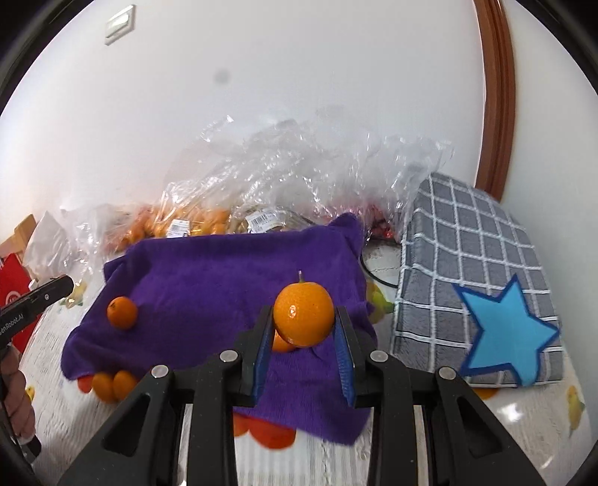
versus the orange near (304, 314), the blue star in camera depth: farther
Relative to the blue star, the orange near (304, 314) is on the left in the image.
